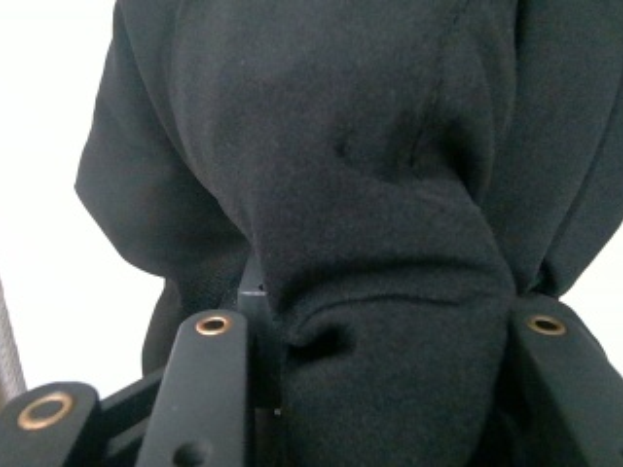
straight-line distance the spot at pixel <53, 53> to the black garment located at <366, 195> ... 341mm
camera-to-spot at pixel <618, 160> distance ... 97mm
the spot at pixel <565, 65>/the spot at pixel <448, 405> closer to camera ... The spot at pixel <448, 405>
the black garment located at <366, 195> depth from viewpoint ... 70mm
